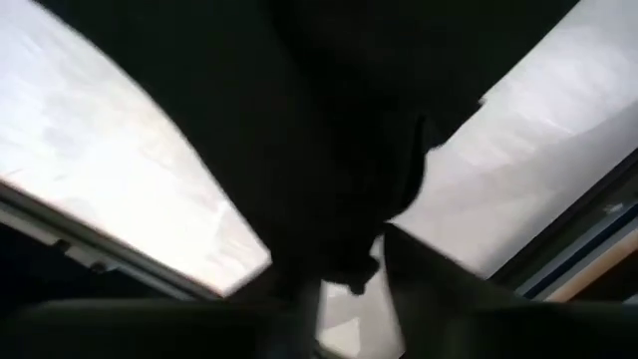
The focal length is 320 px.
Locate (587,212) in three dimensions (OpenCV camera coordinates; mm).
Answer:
(143, 17, 169)

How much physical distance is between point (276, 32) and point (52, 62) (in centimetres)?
12.3

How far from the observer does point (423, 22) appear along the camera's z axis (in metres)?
0.142

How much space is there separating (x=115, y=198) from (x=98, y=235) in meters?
0.030

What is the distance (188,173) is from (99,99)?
0.200 feet

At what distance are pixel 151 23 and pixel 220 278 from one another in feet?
0.501

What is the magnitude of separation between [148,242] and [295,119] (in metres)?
0.126

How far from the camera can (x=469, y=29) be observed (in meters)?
0.141

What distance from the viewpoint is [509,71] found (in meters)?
0.149

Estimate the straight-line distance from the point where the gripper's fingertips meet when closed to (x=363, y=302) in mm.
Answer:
128

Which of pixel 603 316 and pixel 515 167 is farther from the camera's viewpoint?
pixel 515 167

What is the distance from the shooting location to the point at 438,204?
0.186 m

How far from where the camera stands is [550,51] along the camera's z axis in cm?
14.9

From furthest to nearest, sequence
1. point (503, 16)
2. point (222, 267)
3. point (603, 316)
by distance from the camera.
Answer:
point (222, 267)
point (503, 16)
point (603, 316)

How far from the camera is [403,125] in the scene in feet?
0.525

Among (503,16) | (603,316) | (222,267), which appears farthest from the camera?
(222,267)

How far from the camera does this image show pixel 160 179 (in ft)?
0.617

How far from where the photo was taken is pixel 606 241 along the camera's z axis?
168mm

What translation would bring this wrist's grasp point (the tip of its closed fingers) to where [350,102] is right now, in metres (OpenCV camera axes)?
(0.005, -0.057, 0.050)

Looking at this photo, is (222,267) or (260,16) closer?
(260,16)

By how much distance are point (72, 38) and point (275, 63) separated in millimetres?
107

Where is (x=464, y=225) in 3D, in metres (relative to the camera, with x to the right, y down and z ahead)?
(0.086, 0.027, 0.190)

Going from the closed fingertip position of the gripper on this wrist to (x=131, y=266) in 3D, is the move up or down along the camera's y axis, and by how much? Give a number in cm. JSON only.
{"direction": "down", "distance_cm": 3.7}

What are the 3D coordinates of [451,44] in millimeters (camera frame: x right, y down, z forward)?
(60, -61, 144)

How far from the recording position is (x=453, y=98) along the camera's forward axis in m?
0.155

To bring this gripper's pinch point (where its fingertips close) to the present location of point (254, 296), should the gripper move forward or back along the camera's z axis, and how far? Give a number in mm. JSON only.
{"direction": "back", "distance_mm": 50}
